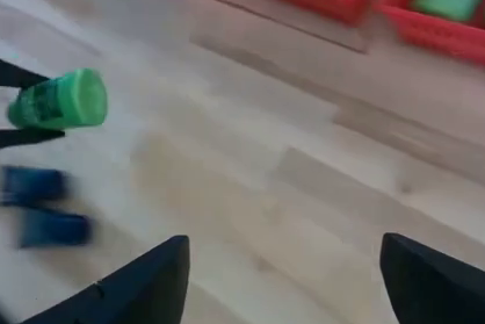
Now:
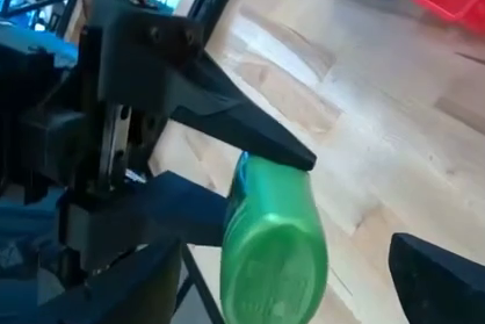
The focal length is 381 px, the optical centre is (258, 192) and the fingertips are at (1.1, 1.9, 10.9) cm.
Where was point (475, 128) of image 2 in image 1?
[224, 55]
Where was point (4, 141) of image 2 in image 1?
out of view
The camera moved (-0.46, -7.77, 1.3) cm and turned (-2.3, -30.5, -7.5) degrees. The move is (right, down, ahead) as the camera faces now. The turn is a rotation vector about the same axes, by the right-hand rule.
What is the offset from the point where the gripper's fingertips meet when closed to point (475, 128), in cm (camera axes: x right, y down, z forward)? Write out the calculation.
In image 1: (224, 55)
Lens distortion: small
Without the rotation = (224, 55) rotated by (2.3, 30.5, 7.5) degrees = (463, 31)
Parallax in y = 31 - 128 = -97 px
Pixels from centre = 31 - 192 = -161 px
Depth = (focal length * move down - pixels from centre * move ahead) / parallax = (381 * (-7.77) - (-161) * 1.3) / (-97) = (-2960.37 - (-209.3)) / (-97) = -2751.07 / (-97) = 28.4 cm
Right of the camera ~ 16.4 cm
Down from the camera ~ -4.8 cm
From the fingertips = (right, down, depth) - fingertips = (16.4, -4.8, 28.4) - (1.1, 1.9, 10.9) = (15.3, -6.7, 17.5) cm
Between the fingers? no
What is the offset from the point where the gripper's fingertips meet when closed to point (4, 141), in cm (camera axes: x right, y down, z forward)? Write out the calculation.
In image 1: out of view, so can't triangulate
Estimated depth ~ 12.5 cm
Right of the camera ~ -8.5 cm
Down from the camera ~ -1.7 cm
From the fingertips = (right, down, depth) - fingertips = (-8.5, -1.7, 12.5) - (1.1, 1.9, 10.9) = (-9.6, -3.6, 1.6) cm
Between the fingers? no
